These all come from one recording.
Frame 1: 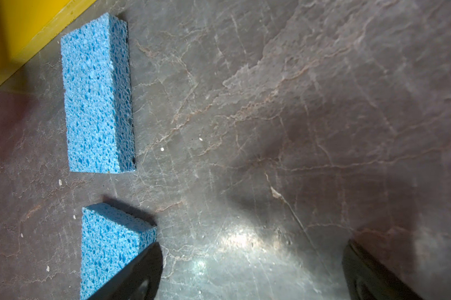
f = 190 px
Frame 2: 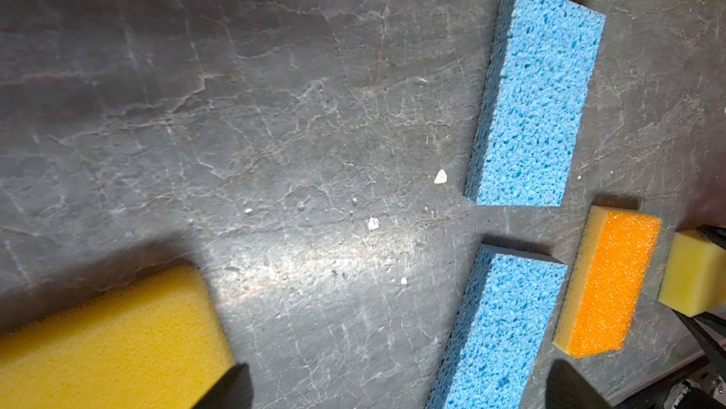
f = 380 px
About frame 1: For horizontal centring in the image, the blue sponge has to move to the right.
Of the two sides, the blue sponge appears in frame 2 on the right.
